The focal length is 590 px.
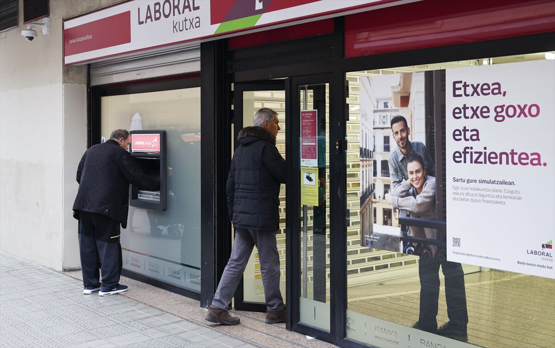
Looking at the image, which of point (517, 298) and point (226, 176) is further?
point (226, 176)

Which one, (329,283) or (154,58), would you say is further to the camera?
(154,58)

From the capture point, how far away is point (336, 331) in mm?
4309

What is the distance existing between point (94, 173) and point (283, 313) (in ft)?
7.81

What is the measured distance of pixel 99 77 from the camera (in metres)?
7.00

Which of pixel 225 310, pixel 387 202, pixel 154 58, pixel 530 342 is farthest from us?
pixel 154 58

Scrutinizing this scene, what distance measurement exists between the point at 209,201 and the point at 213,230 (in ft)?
0.86

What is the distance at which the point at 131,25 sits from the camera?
5.93m

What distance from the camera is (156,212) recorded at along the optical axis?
629cm

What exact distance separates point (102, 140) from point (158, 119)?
123 centimetres

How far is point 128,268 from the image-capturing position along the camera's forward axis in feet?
22.1

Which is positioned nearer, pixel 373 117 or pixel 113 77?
pixel 373 117

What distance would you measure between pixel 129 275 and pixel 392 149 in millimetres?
3928

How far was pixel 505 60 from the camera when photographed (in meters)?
3.30

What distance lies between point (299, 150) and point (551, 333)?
7.22 feet

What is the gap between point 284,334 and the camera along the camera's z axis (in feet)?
15.1

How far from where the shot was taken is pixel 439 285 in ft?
12.0

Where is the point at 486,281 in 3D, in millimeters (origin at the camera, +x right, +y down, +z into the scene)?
(1212, 624, 3418)

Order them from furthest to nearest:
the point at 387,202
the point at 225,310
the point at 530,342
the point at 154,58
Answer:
1. the point at 154,58
2. the point at 225,310
3. the point at 387,202
4. the point at 530,342

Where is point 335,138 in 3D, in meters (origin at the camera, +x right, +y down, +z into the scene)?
(0.42, -0.26, 4.29)

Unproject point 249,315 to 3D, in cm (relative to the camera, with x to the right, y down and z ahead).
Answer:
(-24, 124, 516)

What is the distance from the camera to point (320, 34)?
14.4 feet

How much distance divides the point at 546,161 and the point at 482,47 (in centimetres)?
75
